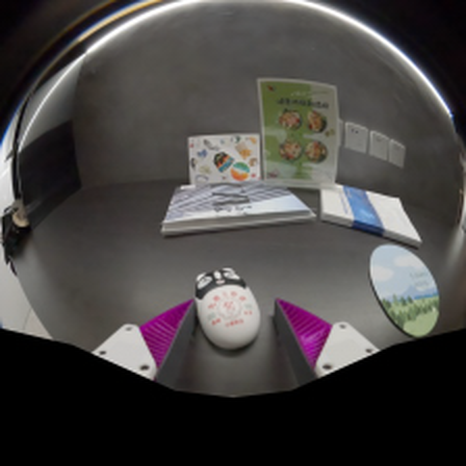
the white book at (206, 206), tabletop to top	2.0 cm
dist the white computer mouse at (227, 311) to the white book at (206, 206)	28.2 cm
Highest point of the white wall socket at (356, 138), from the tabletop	23.2 cm
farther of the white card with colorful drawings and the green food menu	The white card with colorful drawings
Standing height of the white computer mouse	5.5 cm
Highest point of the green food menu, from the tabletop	31.1 cm
